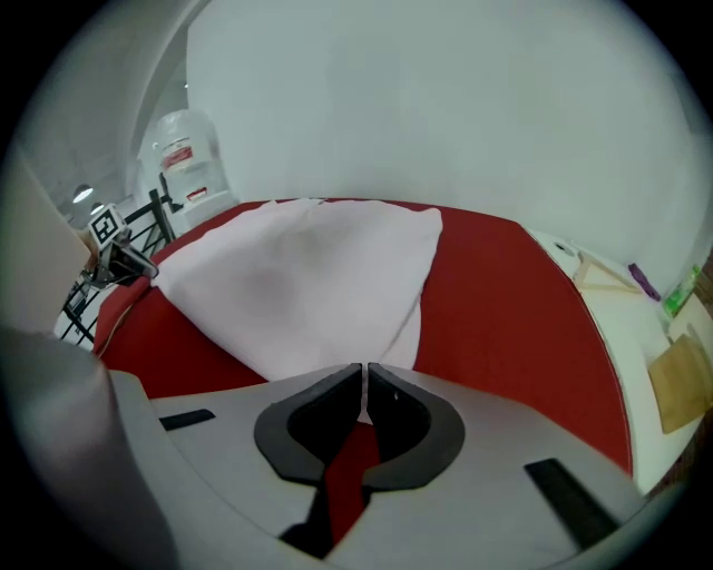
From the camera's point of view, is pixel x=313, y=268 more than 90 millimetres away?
Yes.
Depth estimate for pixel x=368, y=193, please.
It's roughly 518 millimetres from the lens.
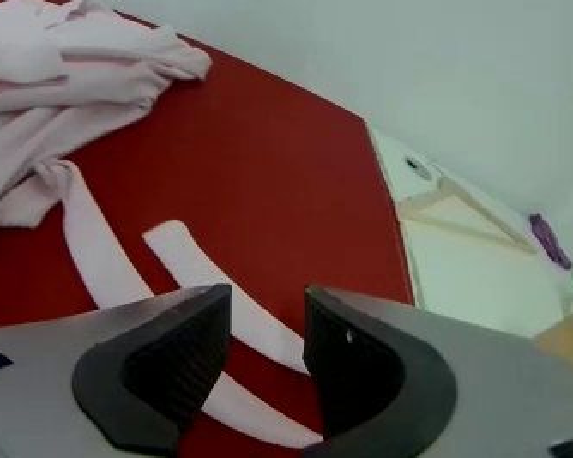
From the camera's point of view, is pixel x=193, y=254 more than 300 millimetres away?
No.
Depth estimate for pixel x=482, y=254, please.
It's roughly 348 millimetres from the lens.
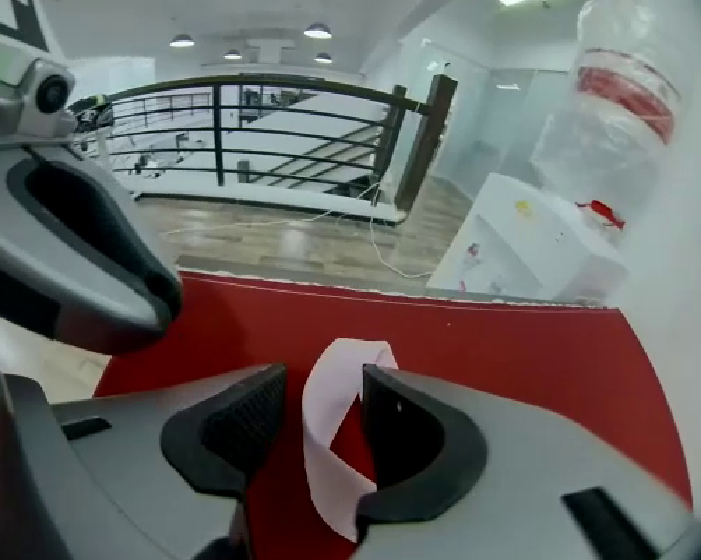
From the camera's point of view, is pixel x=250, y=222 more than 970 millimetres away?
Yes.
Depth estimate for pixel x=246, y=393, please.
It's roughly 74 millimetres from the lens.
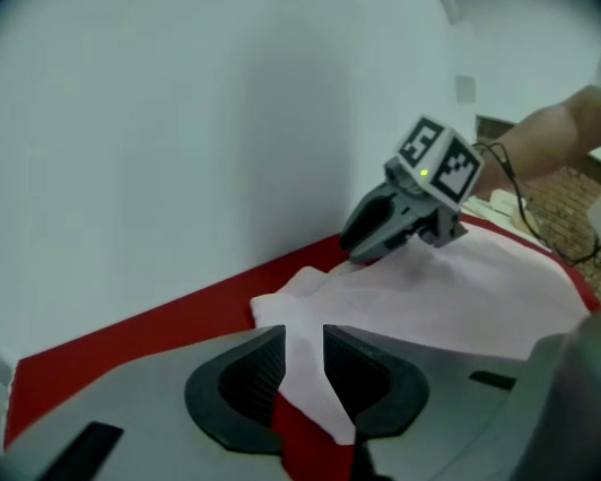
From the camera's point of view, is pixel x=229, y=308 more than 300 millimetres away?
No.
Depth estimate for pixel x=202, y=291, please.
It's roughly 196 millimetres from the lens.
